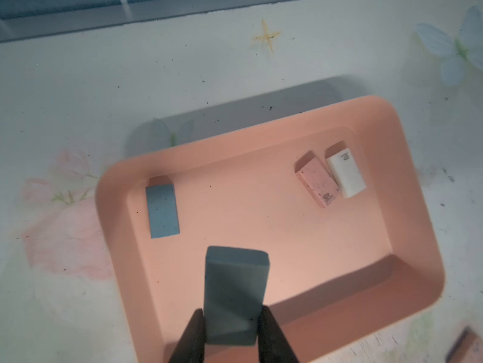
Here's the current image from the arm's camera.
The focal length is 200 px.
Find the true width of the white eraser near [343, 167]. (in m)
roughly 0.03 m

